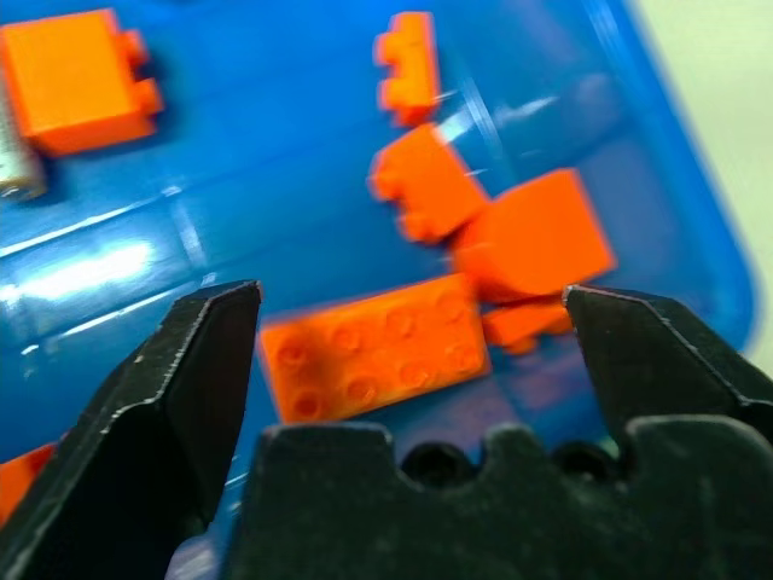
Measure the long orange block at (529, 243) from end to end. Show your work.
Real size ≈ 3.7 cm
Endpoints: (464, 273), (593, 215)
Apparent size = √((593 - 464)² + (273 - 215)²) = 141 px
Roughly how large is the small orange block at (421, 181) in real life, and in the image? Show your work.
Real size ≈ 3.1 cm
Endpoints: (392, 143), (457, 229)
Apparent size = √((457 - 392)² + (229 - 143)²) = 108 px
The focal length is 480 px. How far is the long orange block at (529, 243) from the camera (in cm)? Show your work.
Depth = focal length × real size / apparent size = 480 × 3.7 / 141 = 12.6 cm
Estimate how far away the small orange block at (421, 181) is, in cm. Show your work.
Depth = focal length × real size / apparent size = 480 × 3.1 / 108 = 13.8 cm
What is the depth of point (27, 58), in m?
0.122
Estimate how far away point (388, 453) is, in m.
0.053
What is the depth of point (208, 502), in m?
0.067
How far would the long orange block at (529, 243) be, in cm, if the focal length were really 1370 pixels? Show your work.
Depth = focal length × real size / apparent size = 1370 × 3.7 / 141 = 36.0 cm
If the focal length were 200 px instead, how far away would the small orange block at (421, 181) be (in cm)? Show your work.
Depth = focal length × real size / apparent size = 200 × 3.1 / 108 = 5.7 cm
